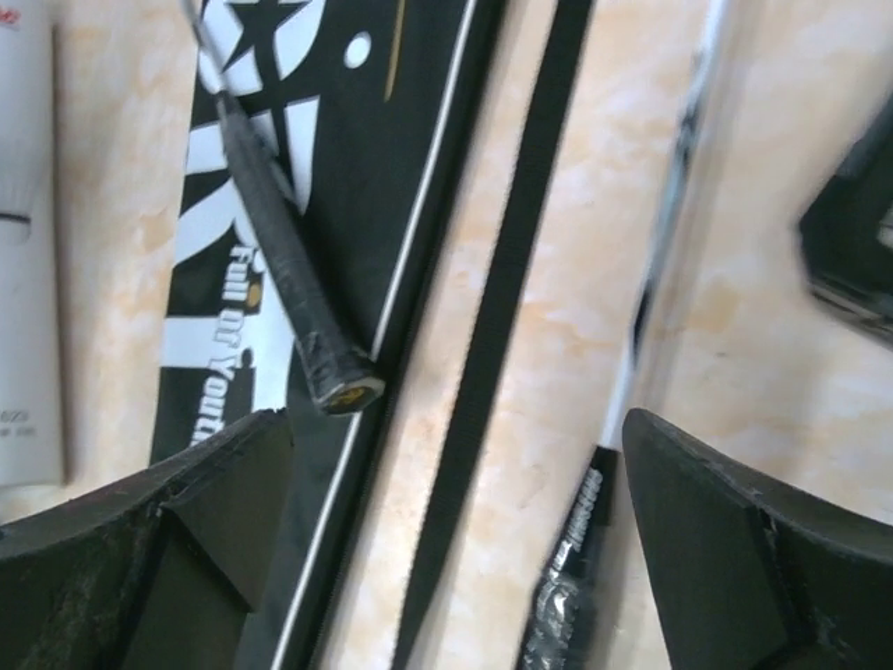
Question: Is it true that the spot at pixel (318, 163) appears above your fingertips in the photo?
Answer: Yes.

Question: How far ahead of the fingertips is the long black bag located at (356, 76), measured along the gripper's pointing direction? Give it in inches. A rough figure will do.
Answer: 9 in.

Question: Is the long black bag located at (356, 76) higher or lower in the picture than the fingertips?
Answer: Higher.

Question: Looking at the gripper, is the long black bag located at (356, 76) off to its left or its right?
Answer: Left.

